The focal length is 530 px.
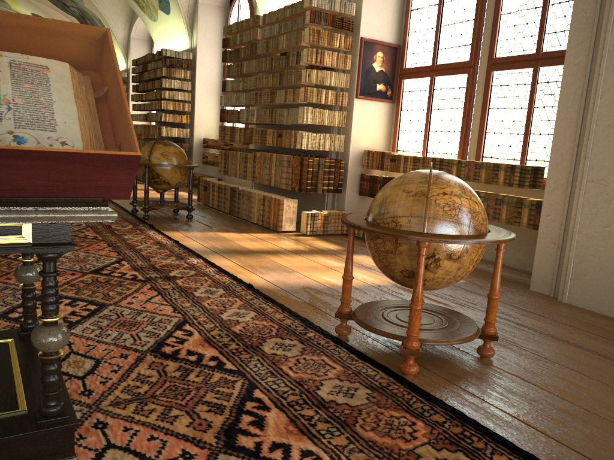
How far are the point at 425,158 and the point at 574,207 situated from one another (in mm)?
2726

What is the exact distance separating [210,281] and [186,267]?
2.08ft

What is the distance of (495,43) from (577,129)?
247 centimetres

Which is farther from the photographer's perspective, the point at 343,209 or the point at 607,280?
the point at 343,209

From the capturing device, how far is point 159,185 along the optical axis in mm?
9373

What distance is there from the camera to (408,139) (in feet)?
30.4

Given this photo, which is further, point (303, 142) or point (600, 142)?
point (303, 142)

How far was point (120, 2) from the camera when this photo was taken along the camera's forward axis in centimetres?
2054

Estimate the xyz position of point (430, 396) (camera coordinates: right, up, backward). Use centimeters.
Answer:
(77, -97, -331)

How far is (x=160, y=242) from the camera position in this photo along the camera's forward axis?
7285mm

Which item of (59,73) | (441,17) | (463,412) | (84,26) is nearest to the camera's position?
(59,73)

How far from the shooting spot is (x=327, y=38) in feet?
28.1

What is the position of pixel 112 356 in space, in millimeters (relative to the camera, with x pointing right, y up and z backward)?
(-1293, -772, -3532)

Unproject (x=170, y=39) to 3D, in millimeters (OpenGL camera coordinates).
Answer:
(-4314, 6357, -16812)

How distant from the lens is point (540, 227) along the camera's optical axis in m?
6.16

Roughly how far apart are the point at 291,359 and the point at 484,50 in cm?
615

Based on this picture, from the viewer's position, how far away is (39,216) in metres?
2.03

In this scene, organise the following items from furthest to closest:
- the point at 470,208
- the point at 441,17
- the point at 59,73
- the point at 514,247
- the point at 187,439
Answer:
the point at 441,17 → the point at 514,247 → the point at 470,208 → the point at 187,439 → the point at 59,73

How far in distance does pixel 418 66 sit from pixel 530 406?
688cm

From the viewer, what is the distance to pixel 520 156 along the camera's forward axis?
24.2 ft

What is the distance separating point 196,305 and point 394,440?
249 cm

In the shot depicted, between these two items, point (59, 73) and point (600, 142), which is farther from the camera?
point (600, 142)

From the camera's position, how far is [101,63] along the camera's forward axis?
7.53ft
